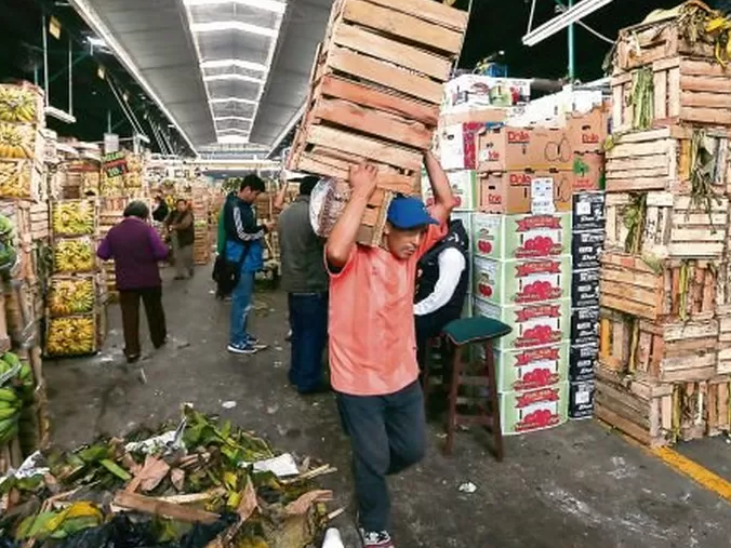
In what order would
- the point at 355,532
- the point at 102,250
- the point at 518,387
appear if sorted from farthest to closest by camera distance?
the point at 102,250, the point at 518,387, the point at 355,532

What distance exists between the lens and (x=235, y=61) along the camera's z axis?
1742cm

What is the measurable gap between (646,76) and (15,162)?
7.26m

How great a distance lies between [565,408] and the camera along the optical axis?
522 cm

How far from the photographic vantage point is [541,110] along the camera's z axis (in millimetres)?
6175

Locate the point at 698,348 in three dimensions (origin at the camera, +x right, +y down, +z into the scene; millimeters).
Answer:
(2843, 638, 4684)

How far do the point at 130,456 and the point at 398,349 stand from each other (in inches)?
86.4

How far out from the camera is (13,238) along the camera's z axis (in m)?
4.55

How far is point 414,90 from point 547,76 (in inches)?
534

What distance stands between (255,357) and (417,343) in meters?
3.05

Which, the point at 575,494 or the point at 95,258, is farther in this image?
the point at 95,258

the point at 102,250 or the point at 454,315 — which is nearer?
the point at 454,315

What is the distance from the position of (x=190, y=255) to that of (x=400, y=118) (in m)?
12.8

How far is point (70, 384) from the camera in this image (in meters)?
6.39

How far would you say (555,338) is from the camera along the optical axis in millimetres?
5091

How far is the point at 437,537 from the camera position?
3465 mm

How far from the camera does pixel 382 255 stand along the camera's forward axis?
2.99 meters

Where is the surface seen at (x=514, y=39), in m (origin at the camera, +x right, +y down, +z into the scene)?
(3.45, -5.45, 12.69)

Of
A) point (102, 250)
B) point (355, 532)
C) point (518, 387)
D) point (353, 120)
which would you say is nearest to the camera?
point (353, 120)

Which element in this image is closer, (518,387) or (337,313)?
(337,313)

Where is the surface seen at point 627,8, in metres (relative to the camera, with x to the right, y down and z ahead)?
(5.01, -5.09, 10.48)

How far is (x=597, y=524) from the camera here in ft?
11.7

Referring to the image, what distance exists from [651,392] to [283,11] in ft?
33.1
